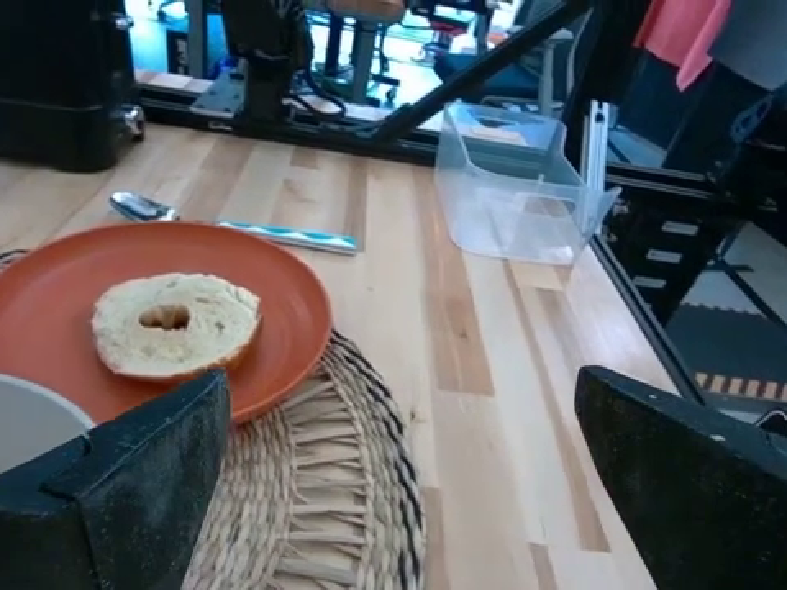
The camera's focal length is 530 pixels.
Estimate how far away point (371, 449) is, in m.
0.288
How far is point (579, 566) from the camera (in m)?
0.259
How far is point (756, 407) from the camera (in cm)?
170.0
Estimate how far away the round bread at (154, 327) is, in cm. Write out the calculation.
Real span ~ 8.9 cm
Edge pixels: (92, 327), (258, 327)
Span in pixels = 258 - 92 = 166 px
Distance = focal length * real span / span in pixels = 530 * 8.9 / 166 = 28.4 cm
